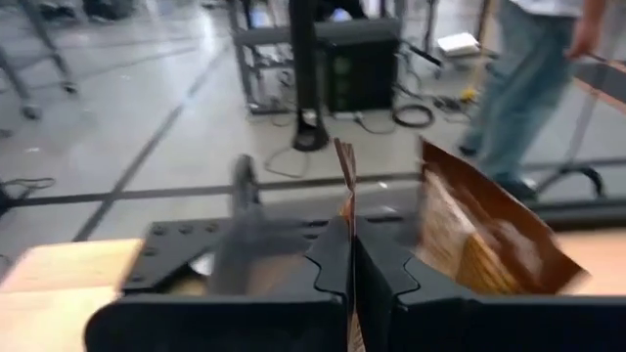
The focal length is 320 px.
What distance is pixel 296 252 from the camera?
0.23 m

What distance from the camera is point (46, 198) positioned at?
65.96 inches

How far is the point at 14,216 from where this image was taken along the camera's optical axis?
1.58 m

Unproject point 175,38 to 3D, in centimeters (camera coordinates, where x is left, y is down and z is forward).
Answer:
(177.6, -178.4, 398.8)

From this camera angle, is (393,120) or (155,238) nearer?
(155,238)

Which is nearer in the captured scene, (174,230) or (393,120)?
(174,230)

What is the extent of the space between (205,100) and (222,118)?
15.99 inches

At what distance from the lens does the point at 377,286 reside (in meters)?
0.07

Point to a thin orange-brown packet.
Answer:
(350, 199)

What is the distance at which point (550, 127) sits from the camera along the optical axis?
1.92 metres

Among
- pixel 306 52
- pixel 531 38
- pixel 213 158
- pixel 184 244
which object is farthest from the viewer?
pixel 213 158

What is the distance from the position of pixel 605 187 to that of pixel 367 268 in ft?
6.39

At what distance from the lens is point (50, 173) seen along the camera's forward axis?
1872 millimetres

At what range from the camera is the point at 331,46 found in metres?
1.93

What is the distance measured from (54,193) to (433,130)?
7.209 ft

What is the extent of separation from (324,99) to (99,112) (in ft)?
5.96

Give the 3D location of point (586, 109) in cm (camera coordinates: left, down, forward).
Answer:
(-179.6, -46.6, 207.9)

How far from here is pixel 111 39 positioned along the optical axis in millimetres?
4079
